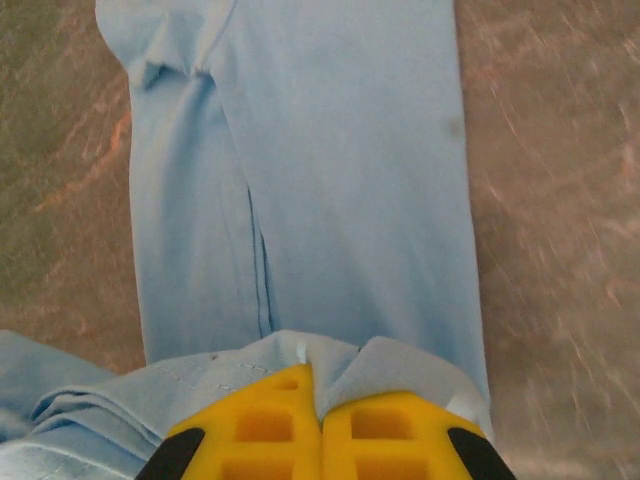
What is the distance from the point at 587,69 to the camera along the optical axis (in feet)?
0.553

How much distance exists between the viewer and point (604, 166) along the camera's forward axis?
0.167m

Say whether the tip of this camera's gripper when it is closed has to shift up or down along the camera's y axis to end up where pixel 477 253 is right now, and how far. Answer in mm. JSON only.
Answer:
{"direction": "up", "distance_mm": 27}

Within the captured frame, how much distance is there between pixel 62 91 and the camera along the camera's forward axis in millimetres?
288

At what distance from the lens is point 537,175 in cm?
17.6

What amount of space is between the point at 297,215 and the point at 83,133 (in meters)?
0.183

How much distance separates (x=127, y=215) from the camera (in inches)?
10.54

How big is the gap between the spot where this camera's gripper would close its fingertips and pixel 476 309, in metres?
0.114

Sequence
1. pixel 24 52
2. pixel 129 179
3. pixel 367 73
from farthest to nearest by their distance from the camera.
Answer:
pixel 24 52 → pixel 129 179 → pixel 367 73

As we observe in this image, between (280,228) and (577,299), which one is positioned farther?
(280,228)

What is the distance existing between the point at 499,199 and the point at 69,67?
0.308 m

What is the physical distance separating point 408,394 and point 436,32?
177mm

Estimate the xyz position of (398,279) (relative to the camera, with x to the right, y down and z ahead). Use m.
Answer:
(0.038, 0.022, 0.199)

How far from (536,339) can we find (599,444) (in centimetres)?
5.0

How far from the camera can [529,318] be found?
17.9 cm

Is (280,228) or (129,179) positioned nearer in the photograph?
(280,228)

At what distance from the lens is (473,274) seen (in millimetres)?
181

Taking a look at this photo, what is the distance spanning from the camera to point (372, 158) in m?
0.203

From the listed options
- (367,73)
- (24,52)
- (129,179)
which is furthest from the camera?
(24,52)

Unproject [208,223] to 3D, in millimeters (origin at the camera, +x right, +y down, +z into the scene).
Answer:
(-71, -8, 242)

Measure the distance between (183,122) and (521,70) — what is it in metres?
0.187

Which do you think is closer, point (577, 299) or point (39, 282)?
point (577, 299)

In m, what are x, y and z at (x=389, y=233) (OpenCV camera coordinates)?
(0.033, -0.002, 0.200)

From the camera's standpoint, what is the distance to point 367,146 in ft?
0.669

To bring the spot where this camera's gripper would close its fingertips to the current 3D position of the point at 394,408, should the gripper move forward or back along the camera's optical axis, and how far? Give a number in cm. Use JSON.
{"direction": "back", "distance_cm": 2.3}

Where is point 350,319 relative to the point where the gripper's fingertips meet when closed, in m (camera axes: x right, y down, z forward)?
(0.014, 0.009, 0.115)

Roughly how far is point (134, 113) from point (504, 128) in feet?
0.738
